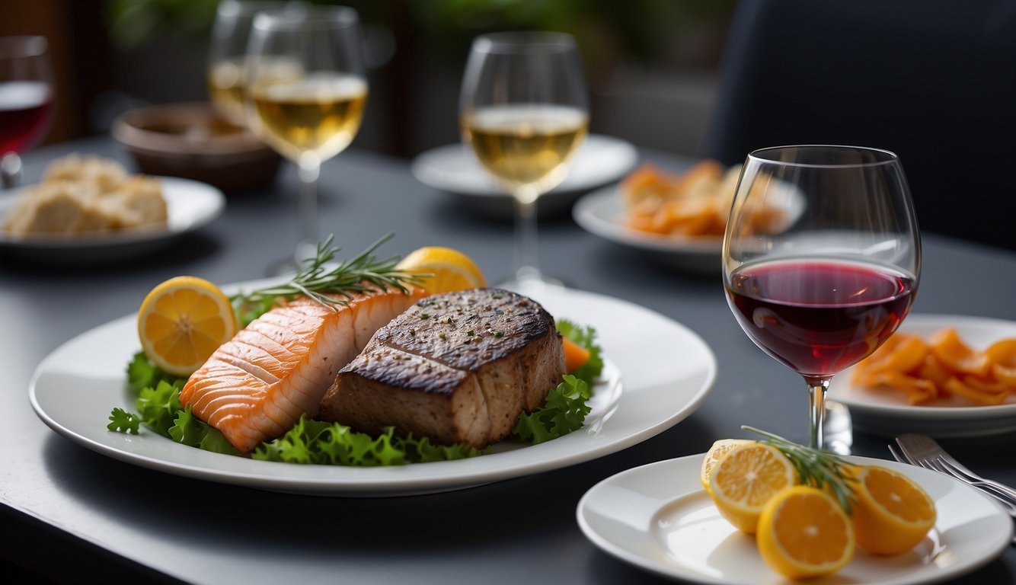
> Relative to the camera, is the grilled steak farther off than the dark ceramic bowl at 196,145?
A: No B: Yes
A
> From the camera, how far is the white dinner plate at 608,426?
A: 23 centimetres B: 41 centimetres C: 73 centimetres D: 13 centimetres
C
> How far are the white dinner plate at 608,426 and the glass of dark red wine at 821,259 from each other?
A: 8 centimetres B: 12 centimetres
B
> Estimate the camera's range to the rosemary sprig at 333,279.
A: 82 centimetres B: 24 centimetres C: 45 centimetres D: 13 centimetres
A
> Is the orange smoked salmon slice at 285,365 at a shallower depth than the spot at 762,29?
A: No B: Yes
B
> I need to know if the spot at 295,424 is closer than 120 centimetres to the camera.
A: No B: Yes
B
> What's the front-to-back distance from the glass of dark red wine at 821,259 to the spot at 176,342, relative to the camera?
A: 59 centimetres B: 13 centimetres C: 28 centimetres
B
